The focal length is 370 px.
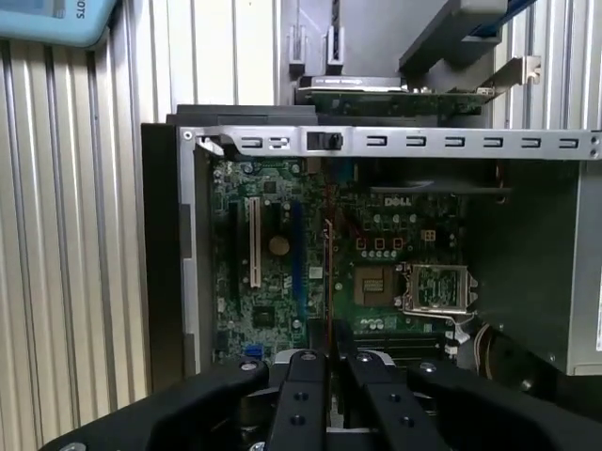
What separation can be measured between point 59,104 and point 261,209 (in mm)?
222

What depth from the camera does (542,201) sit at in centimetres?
26.0

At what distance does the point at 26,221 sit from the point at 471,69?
0.470 meters

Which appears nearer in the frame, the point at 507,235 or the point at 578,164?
the point at 578,164

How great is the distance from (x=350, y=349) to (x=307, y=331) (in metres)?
0.257

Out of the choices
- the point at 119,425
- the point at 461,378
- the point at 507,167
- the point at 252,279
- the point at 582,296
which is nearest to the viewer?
the point at 119,425

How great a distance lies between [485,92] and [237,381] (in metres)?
0.296

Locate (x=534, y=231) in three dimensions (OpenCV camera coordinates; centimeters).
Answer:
(17.0, 0.1, 26.8)

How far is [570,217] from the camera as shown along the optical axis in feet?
0.767

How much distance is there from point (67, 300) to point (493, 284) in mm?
413

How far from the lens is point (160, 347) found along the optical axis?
0.214 meters

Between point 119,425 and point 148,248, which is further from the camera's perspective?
point 148,248

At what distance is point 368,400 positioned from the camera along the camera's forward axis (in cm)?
9.0

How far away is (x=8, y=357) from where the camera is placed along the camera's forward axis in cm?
38.0

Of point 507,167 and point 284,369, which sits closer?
point 284,369

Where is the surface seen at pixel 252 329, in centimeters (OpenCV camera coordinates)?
(-5.0, 10.0, 37.5)

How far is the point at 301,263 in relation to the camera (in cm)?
36.9

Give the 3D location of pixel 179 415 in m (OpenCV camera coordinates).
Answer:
(-0.029, 0.043, 0.086)

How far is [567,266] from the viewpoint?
236 mm

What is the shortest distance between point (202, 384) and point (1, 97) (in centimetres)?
40.8

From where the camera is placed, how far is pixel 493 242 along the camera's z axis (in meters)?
0.325

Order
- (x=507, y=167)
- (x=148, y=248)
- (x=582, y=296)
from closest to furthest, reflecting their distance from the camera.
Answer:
(x=148, y=248)
(x=582, y=296)
(x=507, y=167)

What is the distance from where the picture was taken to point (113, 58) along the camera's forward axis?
358 mm
